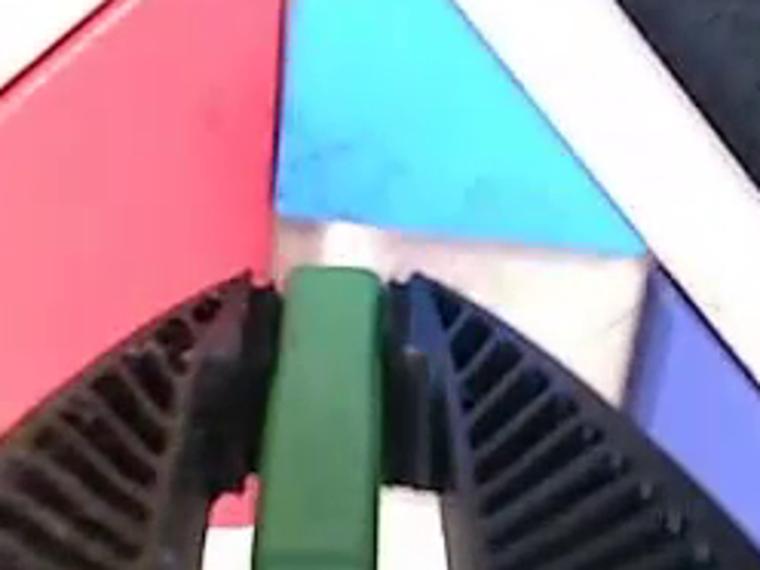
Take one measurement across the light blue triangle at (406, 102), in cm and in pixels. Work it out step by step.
Physical size ≈ 2.5 cm
Edges: (277, 205), (481, 43)
Size in pixels = √((481 - 277)² + (205 - 43)²) = 260 px
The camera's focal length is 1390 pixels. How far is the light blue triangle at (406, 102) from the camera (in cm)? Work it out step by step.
Distance from the camera = focal length · physical size / size in pixels = 1390 · 2.5 / 260 = 13.4 cm
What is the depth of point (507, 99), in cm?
13.1
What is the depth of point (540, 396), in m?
0.113
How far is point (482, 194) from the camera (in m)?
0.135
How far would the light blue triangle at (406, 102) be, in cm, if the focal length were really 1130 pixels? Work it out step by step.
Distance from the camera = focal length · physical size / size in pixels = 1130 · 2.5 / 260 = 10.9 cm
